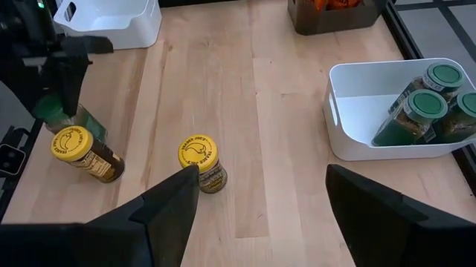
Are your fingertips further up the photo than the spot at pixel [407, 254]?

yes

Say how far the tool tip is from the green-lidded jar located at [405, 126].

approximately 0.299 m

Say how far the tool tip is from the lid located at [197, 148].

approximately 0.194 m

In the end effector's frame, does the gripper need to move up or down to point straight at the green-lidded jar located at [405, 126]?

down

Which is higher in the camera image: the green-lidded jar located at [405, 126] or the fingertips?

the green-lidded jar located at [405, 126]

